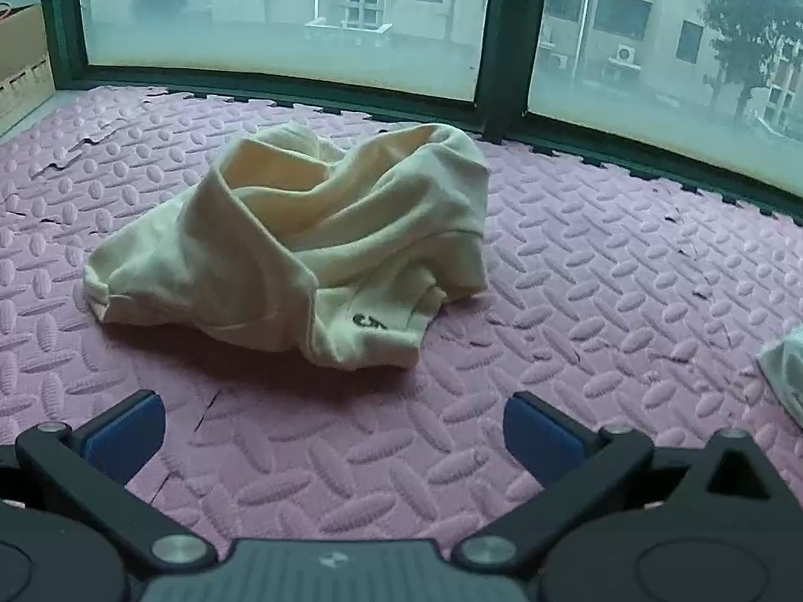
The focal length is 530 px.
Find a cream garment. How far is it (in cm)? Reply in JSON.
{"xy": [319, 248], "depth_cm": 30.0}
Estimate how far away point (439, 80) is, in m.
0.571
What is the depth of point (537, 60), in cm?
51.4
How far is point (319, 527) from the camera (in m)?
0.204
